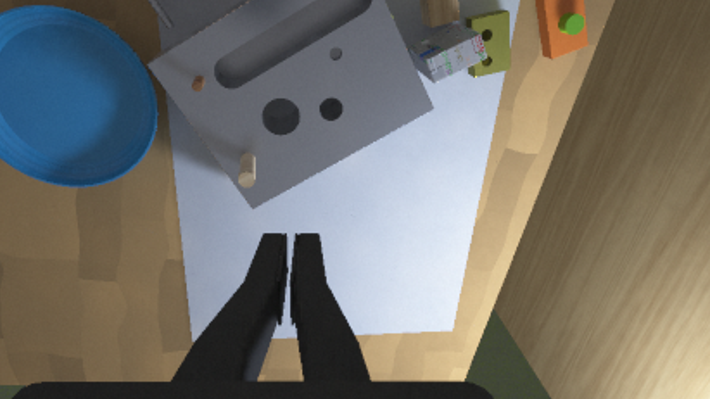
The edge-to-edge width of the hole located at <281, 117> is 38 mm.
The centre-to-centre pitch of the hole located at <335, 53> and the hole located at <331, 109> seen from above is 53 mm.
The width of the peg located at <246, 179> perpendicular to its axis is 16 mm.
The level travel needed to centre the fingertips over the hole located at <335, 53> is 58 mm.
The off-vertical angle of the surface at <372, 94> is 90°.
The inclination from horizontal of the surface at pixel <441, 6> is 0°.
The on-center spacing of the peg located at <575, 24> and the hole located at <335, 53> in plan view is 247 mm.
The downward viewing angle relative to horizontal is 61°.
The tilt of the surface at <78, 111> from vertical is 90°.
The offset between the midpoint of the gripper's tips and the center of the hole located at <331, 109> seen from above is 73 mm.
